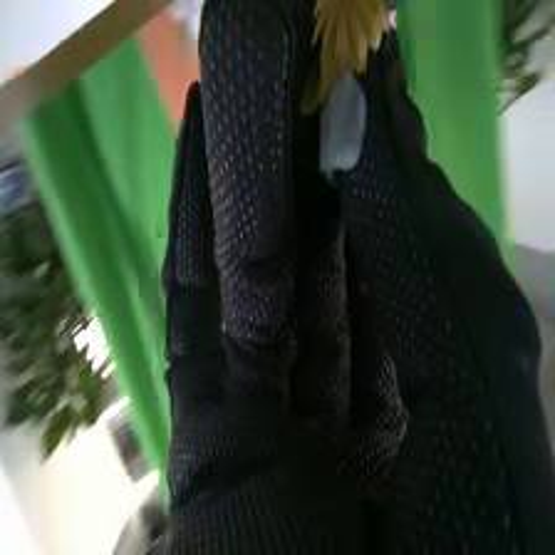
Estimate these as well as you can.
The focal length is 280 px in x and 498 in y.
Looking through the camera, point (110, 249) is about 1.34 m away.
The depth of point (112, 221) is 1.35 m.
For point (149, 315) versus point (63, 429), closer to the camera is point (149, 315).
Point (110, 154) is at a depth of 1.25 m.
Measured in 3D, the distance from point (149, 315) to point (63, 429) is 1.70 m.
As the crow flies, point (110, 249) to point (90, 159) is 0.25 m.
